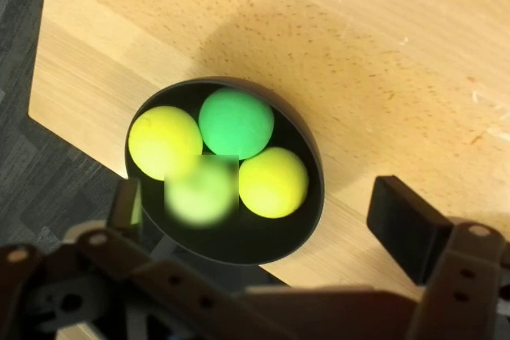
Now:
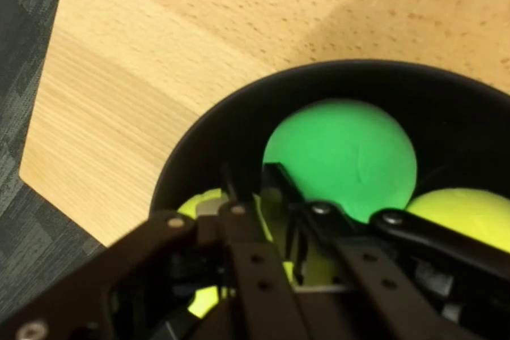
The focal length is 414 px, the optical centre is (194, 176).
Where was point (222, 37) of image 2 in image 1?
[150, 33]
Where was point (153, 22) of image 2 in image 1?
[108, 20]
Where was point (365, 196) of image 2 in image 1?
[218, 130]
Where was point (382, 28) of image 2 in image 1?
[234, 34]
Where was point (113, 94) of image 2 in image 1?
[87, 63]
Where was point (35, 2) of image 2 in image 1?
out of view
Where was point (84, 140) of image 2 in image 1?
[71, 92]
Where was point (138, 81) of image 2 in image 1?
[103, 56]
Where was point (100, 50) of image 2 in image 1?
[76, 35]
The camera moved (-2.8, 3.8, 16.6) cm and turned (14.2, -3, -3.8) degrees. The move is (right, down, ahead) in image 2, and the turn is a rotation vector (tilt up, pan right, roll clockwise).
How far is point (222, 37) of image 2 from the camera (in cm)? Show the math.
Match in image 1: (150, 33)
Lens distortion: small
With the camera's turn undone = (150, 33) rotated by (-14.2, 3, 3.8) degrees = (179, 139)
Disparity in y = 139 - 37 = 102 px
Pixels from centre = 139 - 176 = -37 px
Depth = (focal length · move down - pixels from centre · move ahead) / disparity = (414 · 3.8 - (-37) · 16.6) / 102 = (1573.2 - (-614.2)) / 102 = 2187.4 / 102 = 21.4 cm
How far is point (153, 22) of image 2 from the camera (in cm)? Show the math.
Match in image 1: (108, 20)
Lens distortion: small
With the camera's turn undone = (108, 20) rotated by (-14.2, 3, 3.8) degrees = (141, 126)
Disparity in y = 126 - 22 = 104 px
Pixels from centre = 126 - 176 = -50 px
Depth = (focal length · move down - pixels from centre · move ahead) / disparity = (414 · 3.8 - (-50) · 16.6) / 104 = (1573.2 - (-830)) / 104 = 2403.2 / 104 = 23.1 cm
